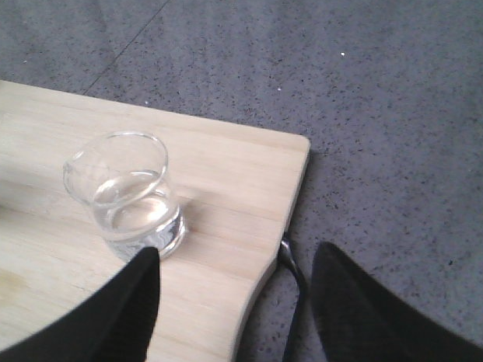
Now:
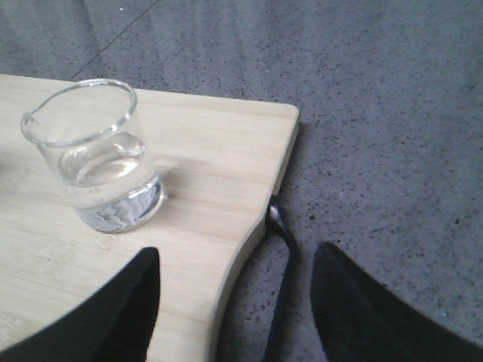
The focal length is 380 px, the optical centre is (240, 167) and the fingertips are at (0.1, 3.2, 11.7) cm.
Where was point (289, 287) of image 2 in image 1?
[298, 322]
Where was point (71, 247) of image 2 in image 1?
[103, 277]
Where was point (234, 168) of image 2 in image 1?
[249, 203]
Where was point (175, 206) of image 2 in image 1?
[195, 240]
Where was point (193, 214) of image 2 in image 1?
[212, 249]
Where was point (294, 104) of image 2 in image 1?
[305, 131]
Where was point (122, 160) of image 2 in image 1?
[150, 198]
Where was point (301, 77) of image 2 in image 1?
[312, 98]
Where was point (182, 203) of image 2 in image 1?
[201, 237]
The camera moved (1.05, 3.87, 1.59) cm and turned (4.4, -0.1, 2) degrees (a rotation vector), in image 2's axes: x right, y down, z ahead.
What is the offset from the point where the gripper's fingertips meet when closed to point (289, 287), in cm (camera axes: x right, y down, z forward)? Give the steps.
Match in image 1: (298, 322)
Lens distortion: small
Without the rotation = (298, 322) rotated by (-4.4, 0.1, -2) degrees = (307, 355)
Shift in y = 355 - 287 = 68 px
Pixels from centre = 355 - 167 = 188 px
Depth = (focal length * move down - pixels from centre * move ahead) / shift = (380 * 3.87 - 188 * 1.59) / 68 = (1470.6 - 298.92) / 68 = 1171.68 / 68 = 17.2 cm
Right of the camera = (x - centre x) * depth / focal length = (289 - 240) * 17.2 / 380 = 2.2 cm
Down from the camera = (y - centre y) * depth / focal length = (287 - 167) * 17.2 / 380 = 5.4 cm
Offset = (right, down, depth) - fingertips = (2.2, 5.4, 17.2) - (0.1, 3.2, 11.7) = (2.1, 2.2, 5.5) cm
Between the fingers? no
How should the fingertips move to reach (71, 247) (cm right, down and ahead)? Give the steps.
Match in image 1: (103, 277)
Lens distortion: small
Without the rotation = (103, 277) rotated by (-4.4, 0.1, -2) degrees = (105, 314)
Shift in y = 314 - 247 = 67 px
Pixels from centre = 314 - 167 = 147 px
Depth = (focal length * move down - pixels from centre * move ahead) / shift = (380 * 3.87 - 147 * 1.59) / 67 = (1470.6 - 233.73) / 67 = 1236.87 / 67 = 18.5 cm
Right of the camera = (x - centre x) * depth / focal length = (71 - 240) * 18.5 / 380 = -8.2 cm
Down from the camera = (y - centre y) * depth / focal length = (247 - 167) * 18.5 / 380 = 3.9 cm
Offset = (right, down, depth) - fingertips = (-8.2, 3.9, 18.5) - (0.1, 3.2, 11.7) = (-8.3, 0.7, 6.8) cm
Between the fingers? no
